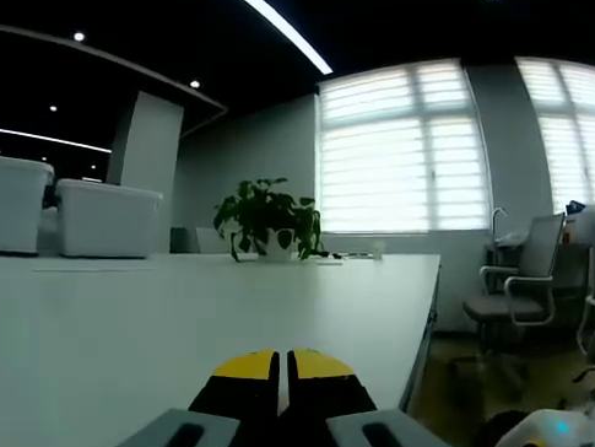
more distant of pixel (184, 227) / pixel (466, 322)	pixel (184, 227)
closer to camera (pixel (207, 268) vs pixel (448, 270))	pixel (207, 268)
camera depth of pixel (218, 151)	3.7 meters
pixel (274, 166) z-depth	3.1 meters
